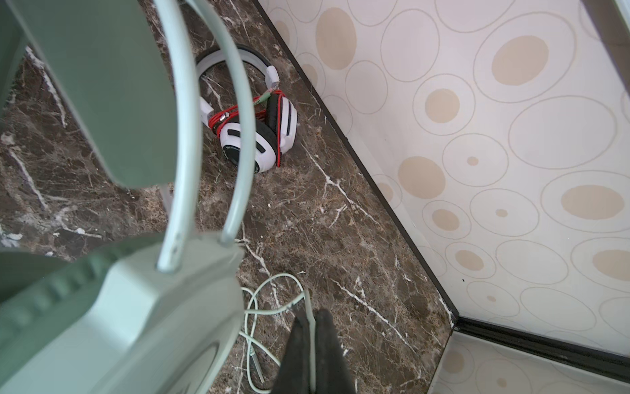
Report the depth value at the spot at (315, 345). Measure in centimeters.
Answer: 7.5
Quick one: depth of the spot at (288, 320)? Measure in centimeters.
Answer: 41.1
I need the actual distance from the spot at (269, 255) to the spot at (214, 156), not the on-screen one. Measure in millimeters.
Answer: 195
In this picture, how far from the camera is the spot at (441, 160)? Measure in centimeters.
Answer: 46.0
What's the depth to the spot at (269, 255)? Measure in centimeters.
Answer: 41.7
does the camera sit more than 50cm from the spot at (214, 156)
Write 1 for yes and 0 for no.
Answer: 0
